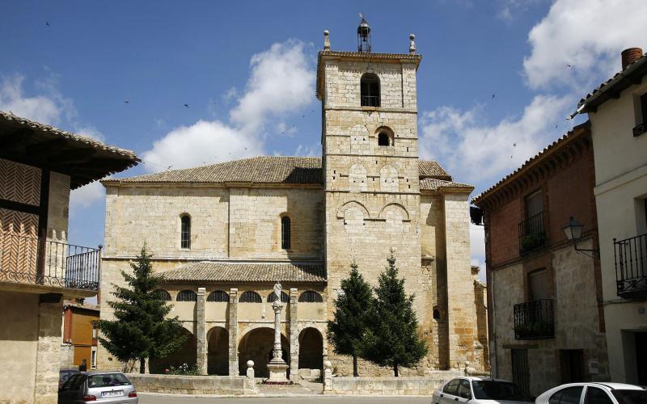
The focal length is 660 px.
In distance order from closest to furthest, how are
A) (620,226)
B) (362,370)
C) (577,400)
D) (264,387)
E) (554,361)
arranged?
(577,400), (620,226), (554,361), (264,387), (362,370)

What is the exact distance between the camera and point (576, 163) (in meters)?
16.1

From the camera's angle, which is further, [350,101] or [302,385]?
[350,101]

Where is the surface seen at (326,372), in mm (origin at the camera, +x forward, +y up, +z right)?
(25594, -6640, 110)

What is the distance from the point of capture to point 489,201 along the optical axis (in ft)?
70.2

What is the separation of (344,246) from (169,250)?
10.8m

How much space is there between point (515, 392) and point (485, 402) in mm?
1192

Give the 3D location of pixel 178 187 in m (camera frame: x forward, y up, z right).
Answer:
(41.09, 0.93, -9.05)

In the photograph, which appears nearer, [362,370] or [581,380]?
[581,380]

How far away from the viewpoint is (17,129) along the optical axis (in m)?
13.9

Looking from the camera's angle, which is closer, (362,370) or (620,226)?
(620,226)

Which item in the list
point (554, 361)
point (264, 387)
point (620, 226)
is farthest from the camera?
point (264, 387)

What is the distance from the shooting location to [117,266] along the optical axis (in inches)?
1553

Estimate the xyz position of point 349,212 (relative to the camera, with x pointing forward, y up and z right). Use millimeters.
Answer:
(38906, -644, 1551)

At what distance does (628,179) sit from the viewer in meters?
13.7

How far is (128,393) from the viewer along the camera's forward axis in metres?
15.9

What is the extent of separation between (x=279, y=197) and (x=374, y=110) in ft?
26.4

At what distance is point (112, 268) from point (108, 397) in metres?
25.1

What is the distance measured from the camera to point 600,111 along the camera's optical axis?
14.8m

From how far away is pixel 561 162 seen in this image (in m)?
16.7

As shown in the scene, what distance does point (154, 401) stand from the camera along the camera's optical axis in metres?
21.1

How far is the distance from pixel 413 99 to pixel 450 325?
13.7 meters

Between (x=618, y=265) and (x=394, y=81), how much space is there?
92.2 feet
